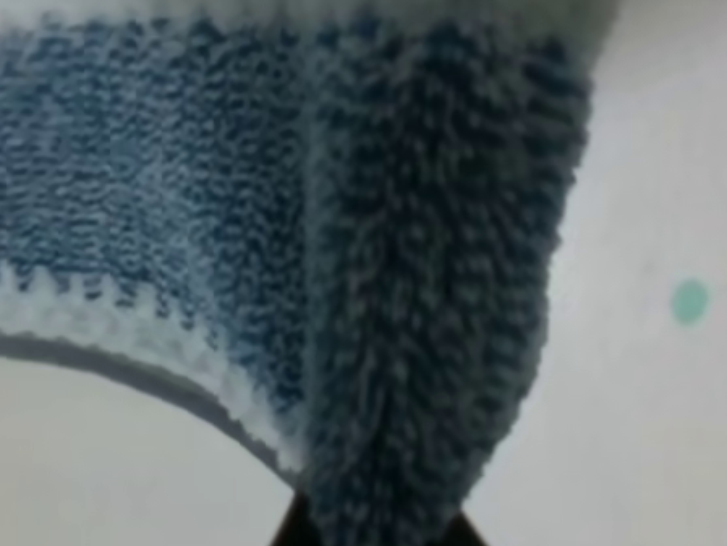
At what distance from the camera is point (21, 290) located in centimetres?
19.7

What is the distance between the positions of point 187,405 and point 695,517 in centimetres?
10.9

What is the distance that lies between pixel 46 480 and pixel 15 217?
0.068 metres

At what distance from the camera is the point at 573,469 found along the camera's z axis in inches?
8.12

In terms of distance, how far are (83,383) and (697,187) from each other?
0.129 m

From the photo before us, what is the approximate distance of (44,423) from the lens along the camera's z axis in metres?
0.216

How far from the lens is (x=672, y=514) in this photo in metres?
0.209

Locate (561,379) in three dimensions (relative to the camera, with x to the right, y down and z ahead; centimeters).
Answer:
(3.9, 2.1, 19.5)

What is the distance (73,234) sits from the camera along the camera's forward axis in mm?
192

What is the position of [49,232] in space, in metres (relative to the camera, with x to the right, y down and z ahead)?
(-0.062, -0.008, 0.192)

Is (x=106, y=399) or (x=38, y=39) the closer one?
(x=38, y=39)

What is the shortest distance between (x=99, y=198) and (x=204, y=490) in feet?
0.239

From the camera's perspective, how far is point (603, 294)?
185mm

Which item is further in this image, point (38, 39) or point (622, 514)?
point (622, 514)

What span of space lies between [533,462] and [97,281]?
0.318 feet

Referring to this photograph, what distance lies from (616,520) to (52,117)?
141mm

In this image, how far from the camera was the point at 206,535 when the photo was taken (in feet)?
0.748

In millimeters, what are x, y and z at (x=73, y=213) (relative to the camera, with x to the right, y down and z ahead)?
(-57, -12, 191)

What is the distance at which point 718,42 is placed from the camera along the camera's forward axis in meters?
0.160

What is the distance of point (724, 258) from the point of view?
0.179 metres
